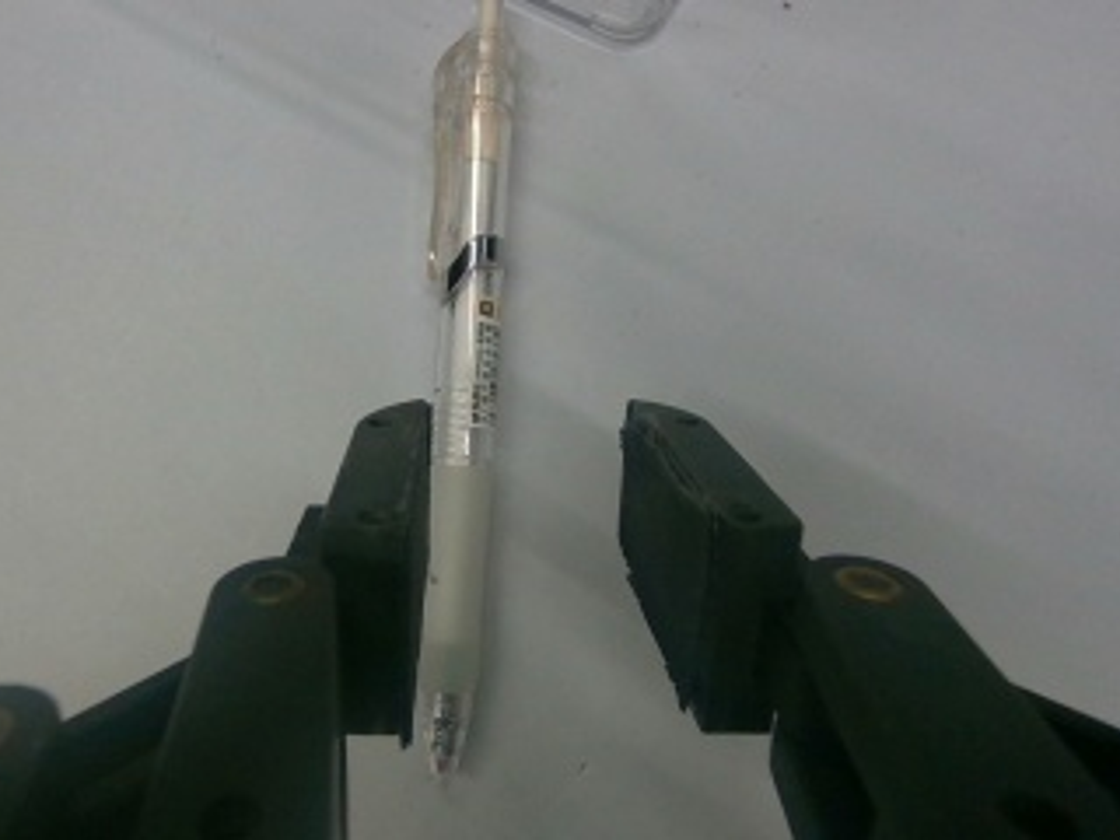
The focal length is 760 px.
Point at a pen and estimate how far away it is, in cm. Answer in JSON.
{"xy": [474, 351], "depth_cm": 14.5}
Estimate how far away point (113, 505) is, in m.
0.155
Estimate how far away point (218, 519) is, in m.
0.150
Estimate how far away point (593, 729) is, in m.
0.132
